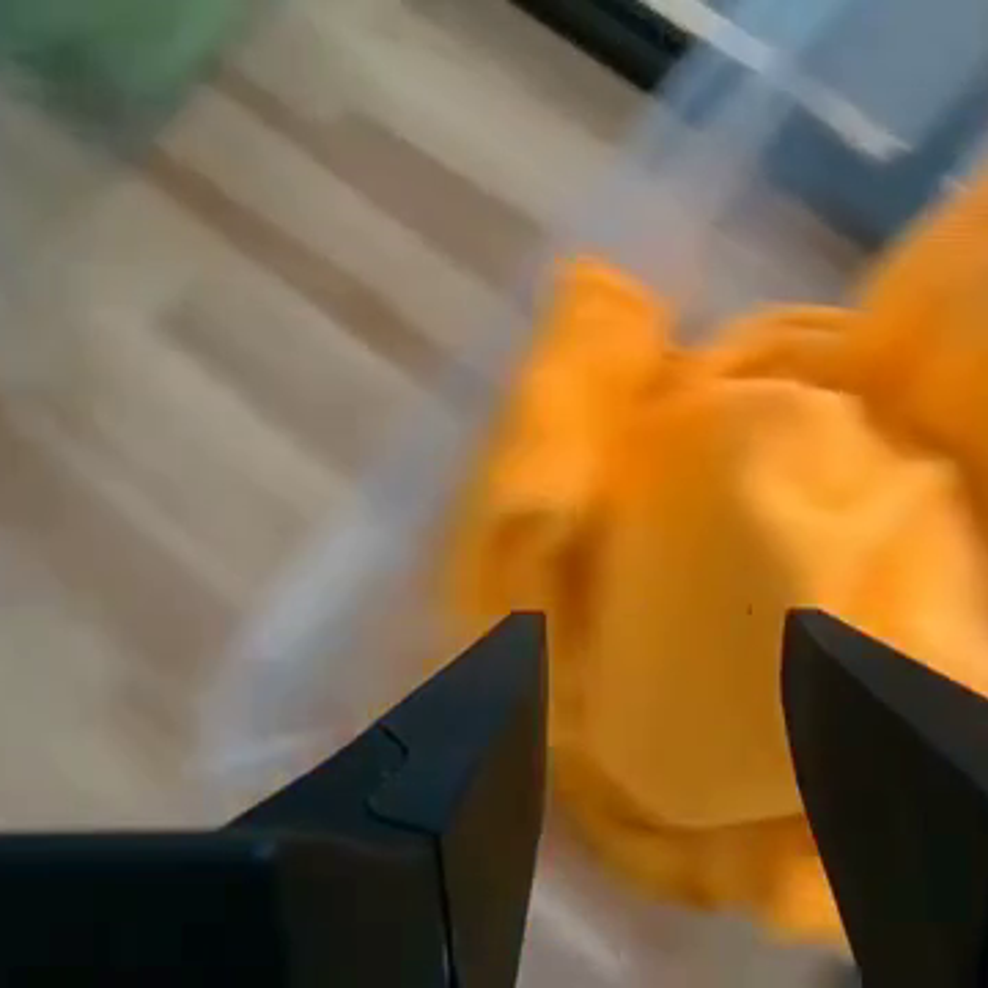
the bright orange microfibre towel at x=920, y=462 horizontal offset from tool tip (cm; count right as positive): +5.4
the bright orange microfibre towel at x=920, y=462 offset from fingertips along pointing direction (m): 0.073
